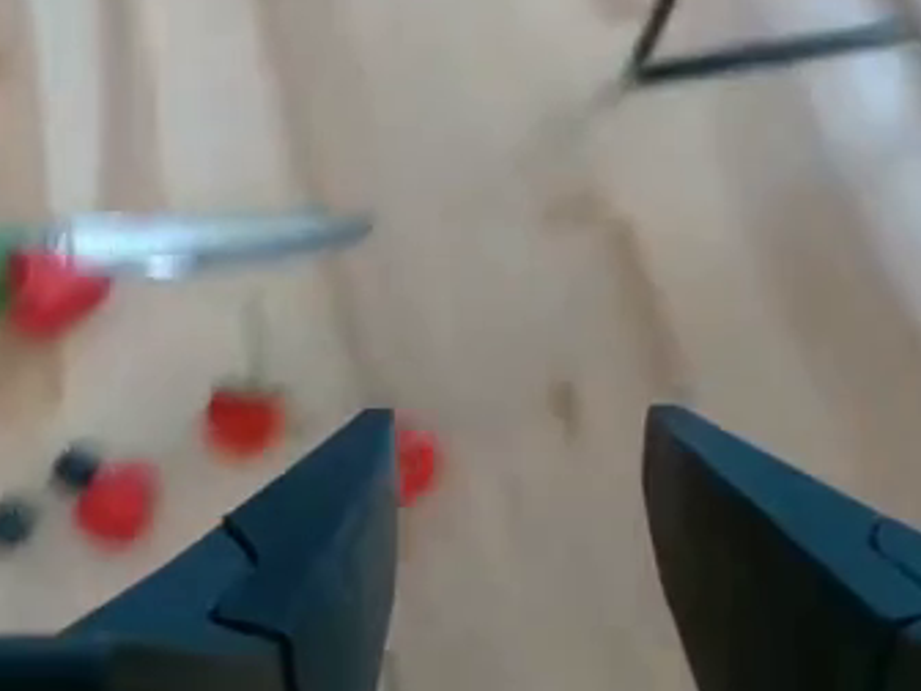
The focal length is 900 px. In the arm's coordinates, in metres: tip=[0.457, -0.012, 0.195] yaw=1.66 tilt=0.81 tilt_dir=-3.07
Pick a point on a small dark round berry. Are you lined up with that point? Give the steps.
Small dark round berry: at (6, 527)
Where the gripper would land if lowered vertically: (475, 635)
Error right in the picture ≈ -0.150 m
Error up in the picture ≈ 0.028 m
Picture right, in the arm's axes = (cos(yaw), sin(yaw)) = (cos(1.66), sin(1.66)) = (-0.089, 0.996)
Picture up, in the arm's axes = (-sin(yaw), cos(yaw)) = (-0.996, -0.089)
Move = error right × picture right + error up × picture up = -0.150 × (-0.089, 0.996) + 0.028 × (-0.996, -0.089) = (-0.015, -0.152) m
Goal = tip + move = (0.457, -0.012) + (-0.015, -0.152) = (0.442, -0.164) m
Distance to move = √((-0.015)² + (-0.152)²) = 0.153 m
Lined up (within 0.02 m)? 0.153 ≥ 0.02, so no
